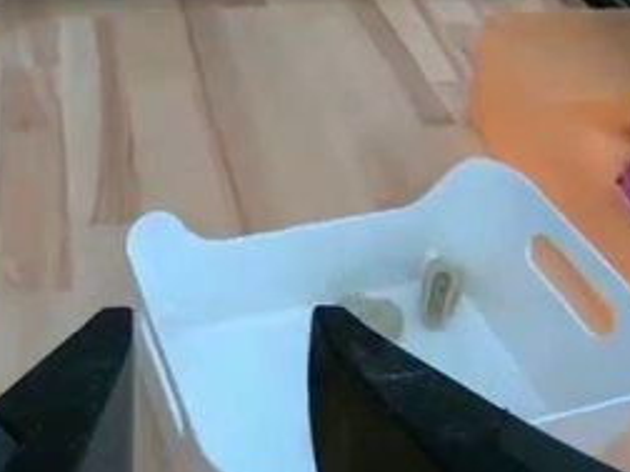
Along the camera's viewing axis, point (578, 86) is 609 millimetres out.
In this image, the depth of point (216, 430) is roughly 362 millimetres.
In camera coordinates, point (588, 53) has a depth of 594 millimetres.
